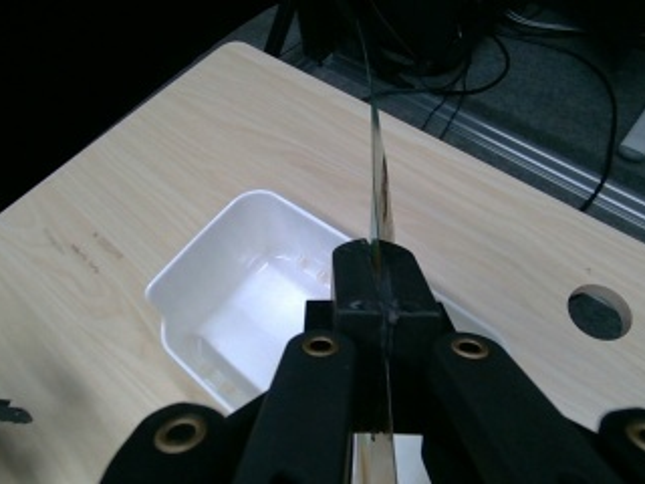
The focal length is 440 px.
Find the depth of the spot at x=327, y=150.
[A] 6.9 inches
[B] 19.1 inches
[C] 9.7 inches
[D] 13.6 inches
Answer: B
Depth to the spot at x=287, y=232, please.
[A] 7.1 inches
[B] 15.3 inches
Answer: B
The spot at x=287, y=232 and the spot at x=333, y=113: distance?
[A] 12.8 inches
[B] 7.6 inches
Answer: B
